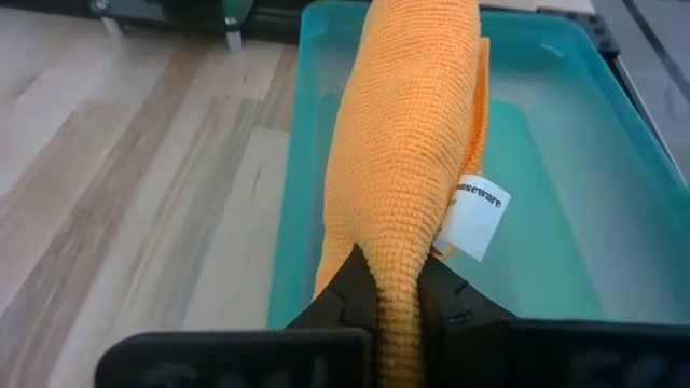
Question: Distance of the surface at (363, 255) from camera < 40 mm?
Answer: nope

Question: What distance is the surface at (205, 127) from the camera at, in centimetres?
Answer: ~25 cm

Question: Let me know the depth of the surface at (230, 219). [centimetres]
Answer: ~21 cm

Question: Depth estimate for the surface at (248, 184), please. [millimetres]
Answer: ~223 mm

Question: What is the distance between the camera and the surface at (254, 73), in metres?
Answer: ~0.28 m

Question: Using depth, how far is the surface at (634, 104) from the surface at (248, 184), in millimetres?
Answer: ~319 mm

